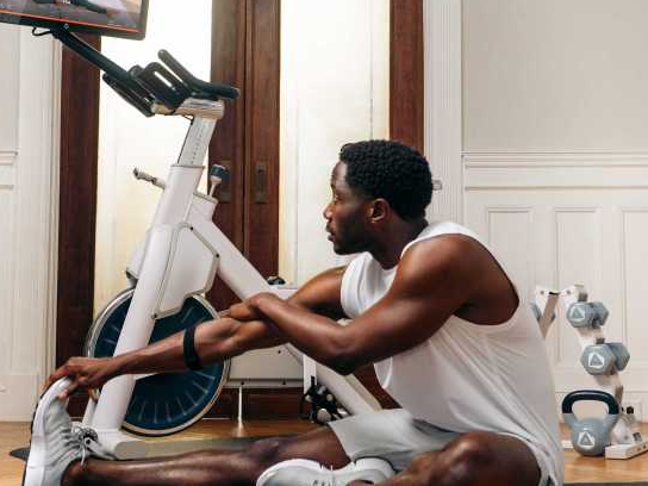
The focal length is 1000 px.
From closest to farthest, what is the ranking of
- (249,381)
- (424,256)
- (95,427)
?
(424,256)
(95,427)
(249,381)

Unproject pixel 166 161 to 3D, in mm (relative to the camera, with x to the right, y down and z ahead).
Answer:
(-744, -385, 4731)

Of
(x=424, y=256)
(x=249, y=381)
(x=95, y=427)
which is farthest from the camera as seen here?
(x=249, y=381)

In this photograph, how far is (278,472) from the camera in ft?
7.61

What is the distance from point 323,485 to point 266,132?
263cm

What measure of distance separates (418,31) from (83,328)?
6.81ft

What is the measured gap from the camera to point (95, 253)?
4.67 m

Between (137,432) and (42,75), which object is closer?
(137,432)

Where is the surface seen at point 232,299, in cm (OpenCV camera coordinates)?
(-42, 26, 462)

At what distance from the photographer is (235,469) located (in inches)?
94.3

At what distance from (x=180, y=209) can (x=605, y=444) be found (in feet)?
5.35

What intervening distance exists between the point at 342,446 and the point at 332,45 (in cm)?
277

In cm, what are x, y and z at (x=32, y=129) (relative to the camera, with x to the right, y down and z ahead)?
(-132, -52, 456)

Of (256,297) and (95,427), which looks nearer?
(256,297)

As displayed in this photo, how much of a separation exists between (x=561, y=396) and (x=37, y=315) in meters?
2.37

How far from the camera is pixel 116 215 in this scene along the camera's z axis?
15.4ft

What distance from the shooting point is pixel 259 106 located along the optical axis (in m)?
4.69

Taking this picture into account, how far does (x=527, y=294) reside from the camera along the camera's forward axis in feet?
14.9

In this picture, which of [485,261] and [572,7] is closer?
[485,261]

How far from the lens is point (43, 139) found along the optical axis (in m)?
4.56

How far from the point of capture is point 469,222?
14.9ft

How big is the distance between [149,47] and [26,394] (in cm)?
170

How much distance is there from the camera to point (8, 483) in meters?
2.83
